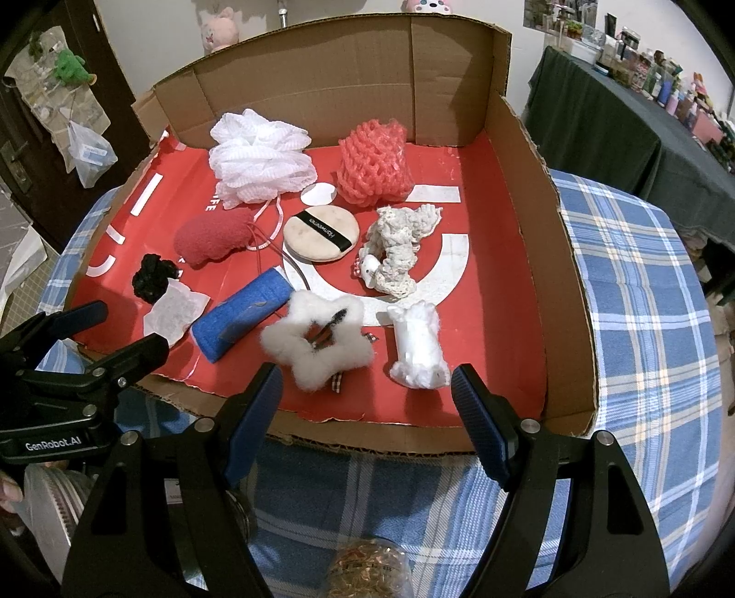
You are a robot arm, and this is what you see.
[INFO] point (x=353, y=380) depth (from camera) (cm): 15.5
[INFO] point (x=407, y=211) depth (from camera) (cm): 16.7
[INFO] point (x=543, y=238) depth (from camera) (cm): 12.5
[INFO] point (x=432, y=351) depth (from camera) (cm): 13.8
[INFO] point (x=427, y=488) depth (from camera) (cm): 12.0
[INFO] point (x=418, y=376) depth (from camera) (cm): 13.2
